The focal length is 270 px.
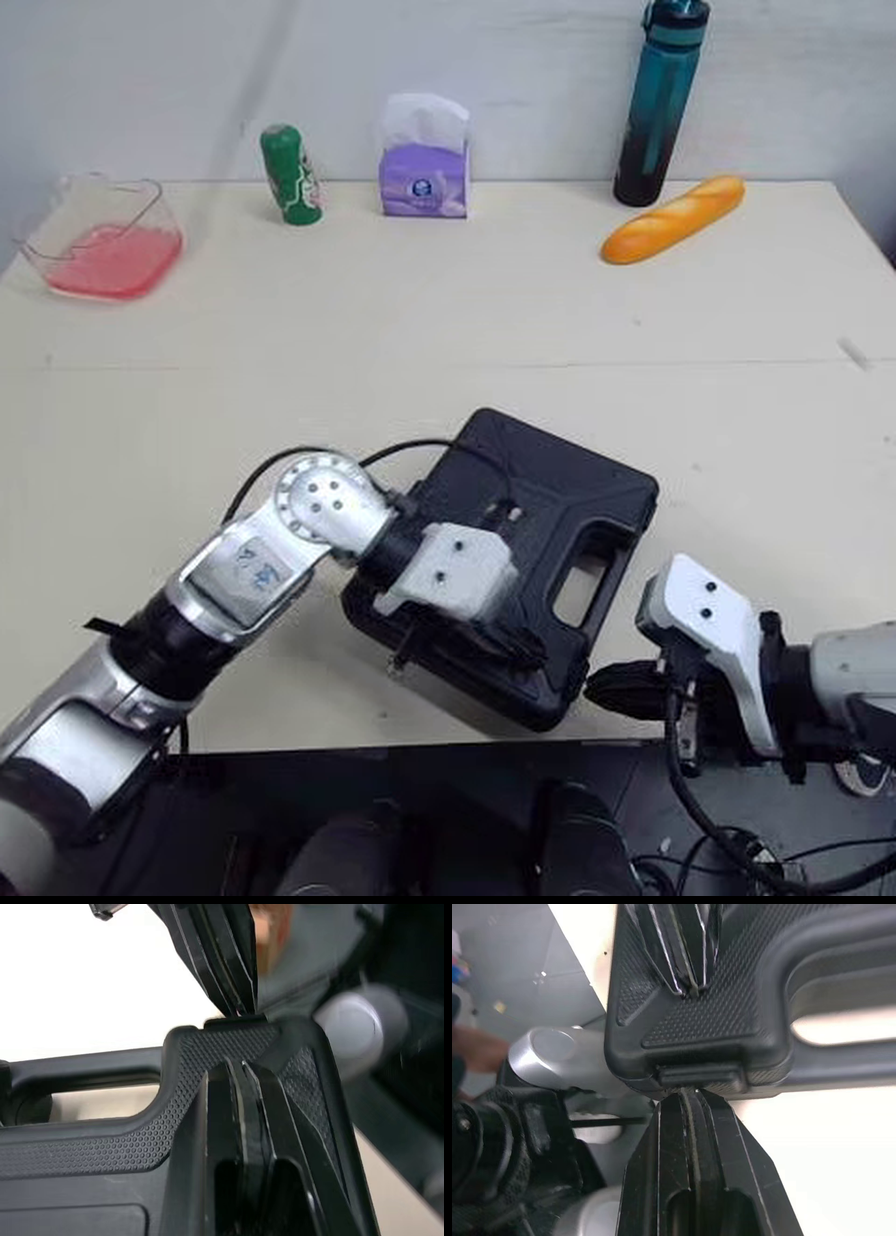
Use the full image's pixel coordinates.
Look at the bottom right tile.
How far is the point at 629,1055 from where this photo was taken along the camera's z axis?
9.7 cm

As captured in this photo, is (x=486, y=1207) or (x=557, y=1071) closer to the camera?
(x=486, y=1207)

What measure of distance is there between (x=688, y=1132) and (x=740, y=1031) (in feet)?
0.121

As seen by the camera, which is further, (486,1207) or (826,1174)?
(486,1207)

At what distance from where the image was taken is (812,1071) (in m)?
0.094

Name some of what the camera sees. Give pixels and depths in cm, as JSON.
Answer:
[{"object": "latch", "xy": [702, 1075], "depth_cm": 9.3}]

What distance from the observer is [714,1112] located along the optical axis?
0.254 ft

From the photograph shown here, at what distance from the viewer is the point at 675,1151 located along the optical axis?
0.063 meters

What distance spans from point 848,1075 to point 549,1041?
32.9cm

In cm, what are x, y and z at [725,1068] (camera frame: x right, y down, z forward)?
(1.7, 0.0, 9.0)

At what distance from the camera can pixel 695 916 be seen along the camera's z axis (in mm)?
84

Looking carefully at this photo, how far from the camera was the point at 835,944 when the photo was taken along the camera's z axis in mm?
89

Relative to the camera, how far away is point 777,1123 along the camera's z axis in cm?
12.4

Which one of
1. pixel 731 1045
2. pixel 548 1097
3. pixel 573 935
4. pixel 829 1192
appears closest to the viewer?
pixel 731 1045

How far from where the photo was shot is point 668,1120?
7.4cm

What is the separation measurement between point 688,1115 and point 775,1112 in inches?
2.58

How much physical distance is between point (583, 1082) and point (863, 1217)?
323 millimetres

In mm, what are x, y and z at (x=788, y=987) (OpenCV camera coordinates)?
(39, -28, 93)
